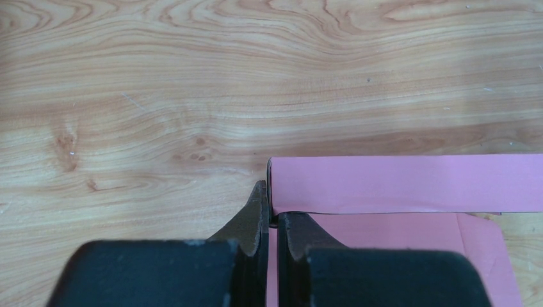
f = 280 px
camera to the point at (280, 48) distance pls 19.3 cm
If I'm looking through this camera, how far away is the point at (473, 178)? 10.4 cm
Give an estimate of the distance between the point at (280, 48) and the point at (79, 67). 14.1 cm
Find the distance between the point at (498, 144) and the camera. 18.8 cm
What depth does the camera see the point at (259, 115) at? 18.9 cm
From the point at (473, 178), how far is the point at (259, 115)? 12.6 cm
What's the 3D distance the point at (498, 144) to the point at (435, 166)? 12.4 cm
